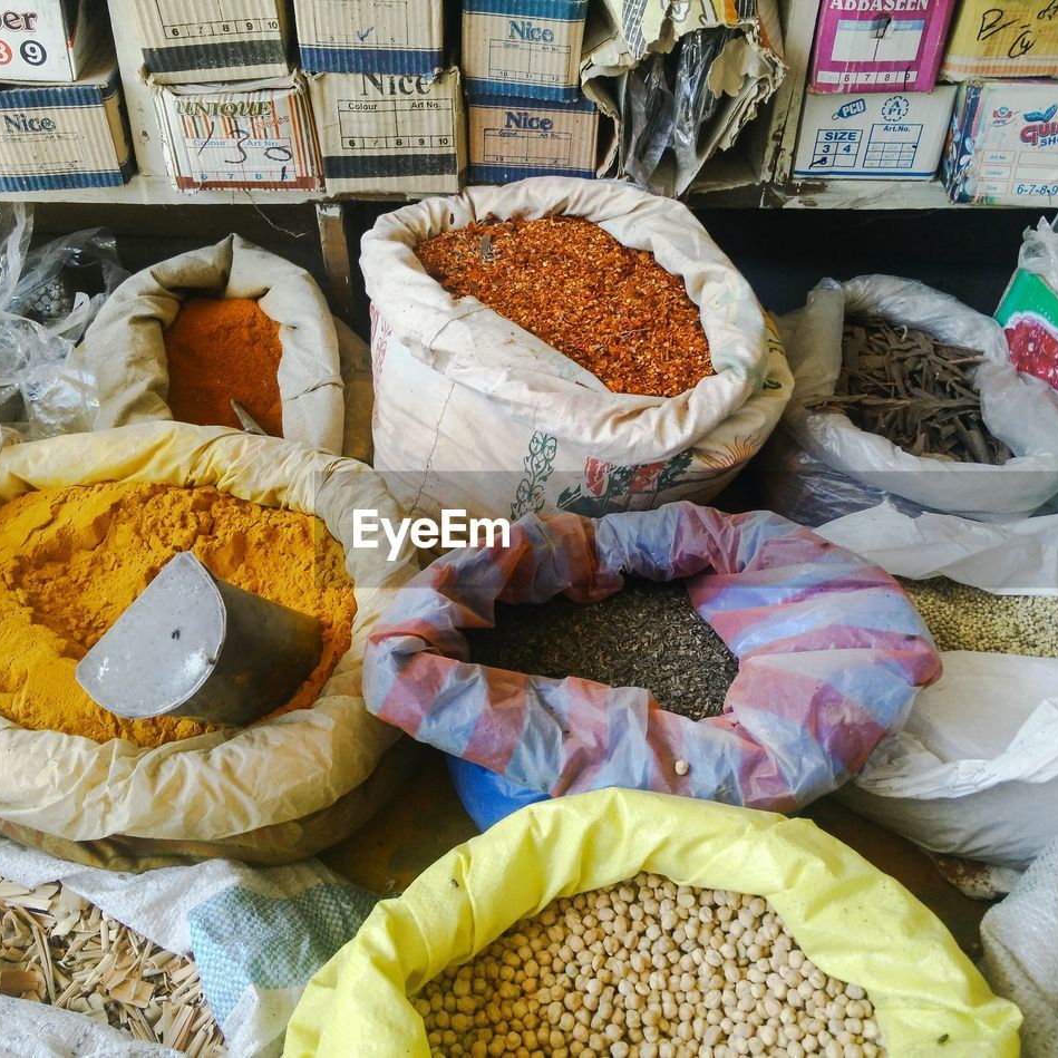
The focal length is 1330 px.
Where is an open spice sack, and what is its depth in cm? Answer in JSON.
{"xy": [686, 910], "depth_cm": 82.6}
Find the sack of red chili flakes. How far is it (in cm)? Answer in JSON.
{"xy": [549, 391], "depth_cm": 97.8}
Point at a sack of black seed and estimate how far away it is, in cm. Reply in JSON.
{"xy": [656, 657], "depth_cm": 96.4}
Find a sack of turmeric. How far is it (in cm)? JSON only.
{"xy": [130, 774], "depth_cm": 86.3}
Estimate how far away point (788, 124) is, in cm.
118.9
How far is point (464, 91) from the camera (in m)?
1.171
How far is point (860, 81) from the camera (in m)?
1.140
